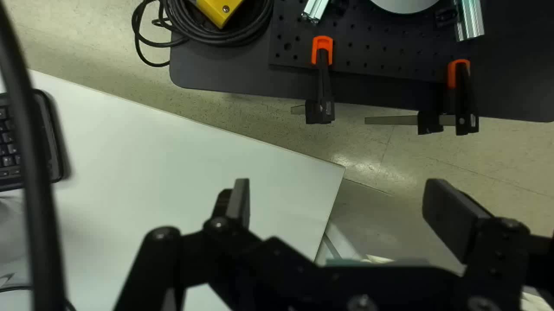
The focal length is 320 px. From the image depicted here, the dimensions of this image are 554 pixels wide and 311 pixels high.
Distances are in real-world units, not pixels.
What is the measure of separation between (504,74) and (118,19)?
132.0 cm

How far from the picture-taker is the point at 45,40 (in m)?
1.256

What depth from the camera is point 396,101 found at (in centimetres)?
51.6

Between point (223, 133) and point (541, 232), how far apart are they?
1.702 meters

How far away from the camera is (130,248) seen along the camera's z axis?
618 millimetres

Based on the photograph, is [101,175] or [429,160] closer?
[101,175]

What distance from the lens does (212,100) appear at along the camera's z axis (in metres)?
1.330

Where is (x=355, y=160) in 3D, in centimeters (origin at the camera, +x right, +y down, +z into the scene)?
(34.2, 1.6, 141.6)

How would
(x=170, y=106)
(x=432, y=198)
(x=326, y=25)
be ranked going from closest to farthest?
1. (x=432, y=198)
2. (x=326, y=25)
3. (x=170, y=106)

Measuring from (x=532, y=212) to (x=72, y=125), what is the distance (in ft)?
6.131

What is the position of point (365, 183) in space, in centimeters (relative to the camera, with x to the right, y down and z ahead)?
(39.3, 11.9, 143.3)

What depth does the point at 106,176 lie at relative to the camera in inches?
23.38

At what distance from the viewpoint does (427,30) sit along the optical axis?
1.560 ft

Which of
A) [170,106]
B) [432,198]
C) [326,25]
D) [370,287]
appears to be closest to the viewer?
[370,287]

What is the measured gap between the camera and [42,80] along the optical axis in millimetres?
563

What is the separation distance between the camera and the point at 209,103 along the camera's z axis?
1330 mm

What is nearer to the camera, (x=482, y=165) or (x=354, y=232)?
(x=354, y=232)

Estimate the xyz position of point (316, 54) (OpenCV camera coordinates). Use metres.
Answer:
(0.055, -0.149, 0.461)

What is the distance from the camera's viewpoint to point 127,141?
0.589 meters

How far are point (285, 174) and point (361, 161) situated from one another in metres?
0.873

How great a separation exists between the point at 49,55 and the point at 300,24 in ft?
4.113

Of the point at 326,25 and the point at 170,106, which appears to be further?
the point at 170,106

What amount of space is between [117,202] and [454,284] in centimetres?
62.7
